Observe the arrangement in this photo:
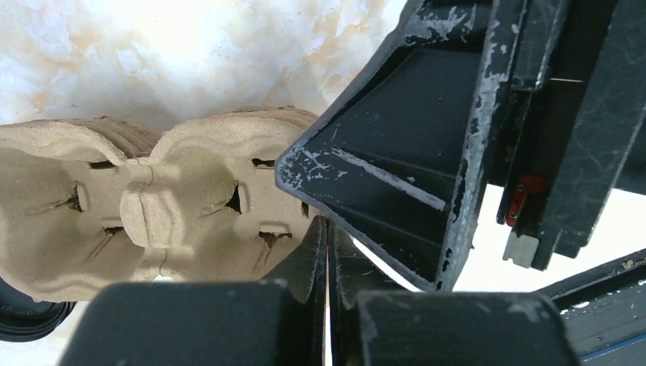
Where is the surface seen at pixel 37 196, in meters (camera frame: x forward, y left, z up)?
(0.190, 0.169, -0.008)

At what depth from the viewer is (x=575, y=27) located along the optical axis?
3.02 inches

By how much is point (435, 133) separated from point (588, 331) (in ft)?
1.21

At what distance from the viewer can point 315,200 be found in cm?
12.1

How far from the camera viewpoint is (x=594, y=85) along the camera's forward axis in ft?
0.21

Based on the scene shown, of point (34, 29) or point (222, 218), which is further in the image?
point (34, 29)

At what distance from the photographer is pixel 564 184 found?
0.07 metres

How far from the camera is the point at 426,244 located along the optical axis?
0.09m

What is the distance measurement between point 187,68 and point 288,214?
5.29 inches

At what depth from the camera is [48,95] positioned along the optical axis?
23.6 cm

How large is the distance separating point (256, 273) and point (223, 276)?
0.02 metres

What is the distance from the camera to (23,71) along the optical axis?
0.23 meters

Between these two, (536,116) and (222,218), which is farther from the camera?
(222,218)

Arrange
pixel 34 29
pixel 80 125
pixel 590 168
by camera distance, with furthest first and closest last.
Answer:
1. pixel 34 29
2. pixel 80 125
3. pixel 590 168

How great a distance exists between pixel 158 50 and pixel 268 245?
0.524 feet

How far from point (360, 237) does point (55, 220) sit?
0.653ft

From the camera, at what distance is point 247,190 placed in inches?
7.92

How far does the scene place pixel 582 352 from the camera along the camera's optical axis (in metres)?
0.33

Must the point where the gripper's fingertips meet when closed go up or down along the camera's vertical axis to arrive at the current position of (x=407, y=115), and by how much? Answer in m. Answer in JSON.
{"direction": "up", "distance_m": 0.038}

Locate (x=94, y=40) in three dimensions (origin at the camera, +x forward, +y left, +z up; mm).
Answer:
(228, 164, 100)

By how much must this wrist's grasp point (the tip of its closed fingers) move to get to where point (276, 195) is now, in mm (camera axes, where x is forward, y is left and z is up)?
(48, 31, 12)

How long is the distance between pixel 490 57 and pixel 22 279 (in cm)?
25.0

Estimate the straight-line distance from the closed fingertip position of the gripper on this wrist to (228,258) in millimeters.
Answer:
77

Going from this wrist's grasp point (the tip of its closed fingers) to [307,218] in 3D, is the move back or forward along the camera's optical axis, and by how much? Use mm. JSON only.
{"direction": "forward", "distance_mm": 43}

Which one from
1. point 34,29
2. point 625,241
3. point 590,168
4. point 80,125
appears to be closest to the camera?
point 590,168

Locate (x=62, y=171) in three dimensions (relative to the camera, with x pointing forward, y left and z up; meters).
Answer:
(0.198, 0.162, 0.007)

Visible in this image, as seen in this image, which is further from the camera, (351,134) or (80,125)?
(80,125)
